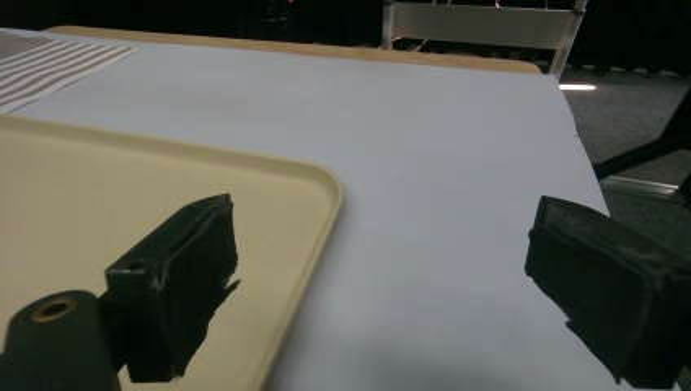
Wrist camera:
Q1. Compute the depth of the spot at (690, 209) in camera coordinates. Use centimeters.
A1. 108.4 centimeters.

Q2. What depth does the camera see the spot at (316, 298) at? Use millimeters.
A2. 175 millimeters.

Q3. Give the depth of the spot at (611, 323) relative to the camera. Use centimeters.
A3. Roughly 6.8 centimeters.

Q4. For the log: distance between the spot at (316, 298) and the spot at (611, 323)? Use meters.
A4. 0.128 meters

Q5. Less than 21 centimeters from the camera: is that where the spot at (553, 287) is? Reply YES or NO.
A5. YES

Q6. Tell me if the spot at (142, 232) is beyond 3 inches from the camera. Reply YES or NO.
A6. YES

